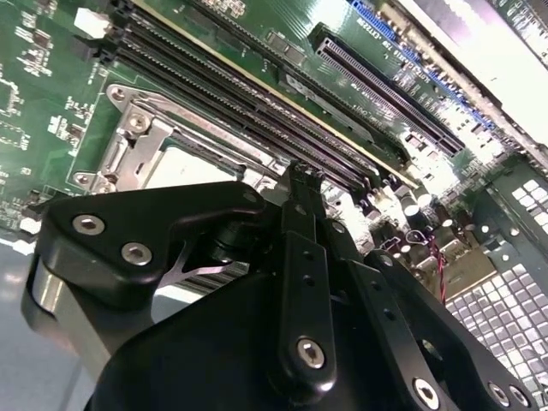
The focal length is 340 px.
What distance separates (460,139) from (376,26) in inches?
2.89

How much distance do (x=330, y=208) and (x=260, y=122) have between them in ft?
0.226

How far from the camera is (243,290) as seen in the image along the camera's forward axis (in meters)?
0.082

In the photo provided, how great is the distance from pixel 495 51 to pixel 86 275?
0.330ft

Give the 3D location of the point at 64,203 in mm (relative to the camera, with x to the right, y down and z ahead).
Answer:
(-47, 0, 75)

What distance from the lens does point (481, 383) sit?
0.077 meters

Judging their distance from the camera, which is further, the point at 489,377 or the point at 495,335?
the point at 495,335

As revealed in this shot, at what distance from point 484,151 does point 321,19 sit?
11.2 centimetres

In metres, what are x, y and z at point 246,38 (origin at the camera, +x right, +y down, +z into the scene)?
(-0.010, -0.065, 0.133)

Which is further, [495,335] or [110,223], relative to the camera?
[495,335]

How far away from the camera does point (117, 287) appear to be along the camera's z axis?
6.8cm

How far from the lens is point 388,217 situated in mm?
207

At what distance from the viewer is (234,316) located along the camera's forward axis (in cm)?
7.4

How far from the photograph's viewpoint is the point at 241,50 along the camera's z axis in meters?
0.123

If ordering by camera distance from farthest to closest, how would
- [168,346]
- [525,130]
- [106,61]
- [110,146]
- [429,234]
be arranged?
[429,234] → [110,146] → [106,61] → [525,130] → [168,346]

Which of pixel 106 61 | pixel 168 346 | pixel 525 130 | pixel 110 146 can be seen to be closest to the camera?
pixel 168 346

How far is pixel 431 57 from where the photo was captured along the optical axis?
7.7cm

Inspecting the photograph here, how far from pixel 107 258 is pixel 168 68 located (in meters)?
0.100

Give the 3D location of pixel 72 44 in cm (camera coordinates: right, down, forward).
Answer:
(-7.0, -5.5, 11.8)

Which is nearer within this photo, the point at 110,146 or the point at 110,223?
the point at 110,223

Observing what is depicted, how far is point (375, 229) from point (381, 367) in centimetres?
15.0

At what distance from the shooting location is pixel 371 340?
0.077m

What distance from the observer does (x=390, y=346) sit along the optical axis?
2.84 inches
